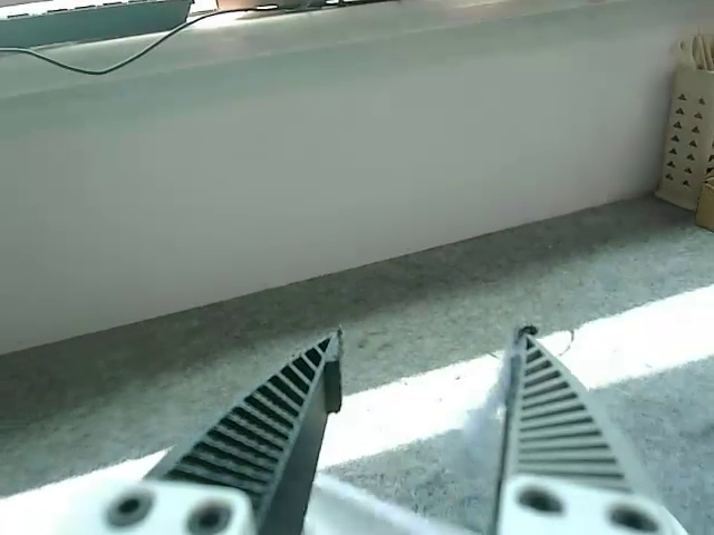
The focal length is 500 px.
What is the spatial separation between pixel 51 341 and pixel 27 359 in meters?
0.029

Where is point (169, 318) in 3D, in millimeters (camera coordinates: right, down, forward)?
(-198, 55, 535)

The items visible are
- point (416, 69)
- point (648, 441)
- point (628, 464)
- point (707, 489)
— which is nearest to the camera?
point (628, 464)

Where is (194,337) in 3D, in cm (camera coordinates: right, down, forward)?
(-16.0, 7.0, 49.9)

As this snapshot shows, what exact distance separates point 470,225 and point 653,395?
0.936 ft

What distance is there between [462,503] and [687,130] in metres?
0.520

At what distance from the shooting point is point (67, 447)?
1.289ft

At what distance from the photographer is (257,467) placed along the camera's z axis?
0.090 metres

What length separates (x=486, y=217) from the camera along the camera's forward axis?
605 millimetres

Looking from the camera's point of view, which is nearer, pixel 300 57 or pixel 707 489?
pixel 707 489

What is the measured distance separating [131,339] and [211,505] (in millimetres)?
483

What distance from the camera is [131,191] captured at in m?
0.479

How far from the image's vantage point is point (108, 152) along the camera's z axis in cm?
45.9

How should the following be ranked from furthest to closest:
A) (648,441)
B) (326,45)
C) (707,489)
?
(326,45)
(648,441)
(707,489)

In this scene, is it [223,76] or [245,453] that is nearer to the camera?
[245,453]

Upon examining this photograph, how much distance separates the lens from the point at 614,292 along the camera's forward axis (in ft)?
1.580

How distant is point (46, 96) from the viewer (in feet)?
1.392

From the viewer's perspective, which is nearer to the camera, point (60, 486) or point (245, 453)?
point (245, 453)

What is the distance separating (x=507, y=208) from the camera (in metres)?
0.607

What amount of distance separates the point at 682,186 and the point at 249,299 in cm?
52.9

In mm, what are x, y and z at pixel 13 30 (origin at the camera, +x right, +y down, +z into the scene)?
(-252, -174, 368)

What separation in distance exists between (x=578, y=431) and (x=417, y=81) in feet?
1.545

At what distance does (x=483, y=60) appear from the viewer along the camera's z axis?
0.517 meters
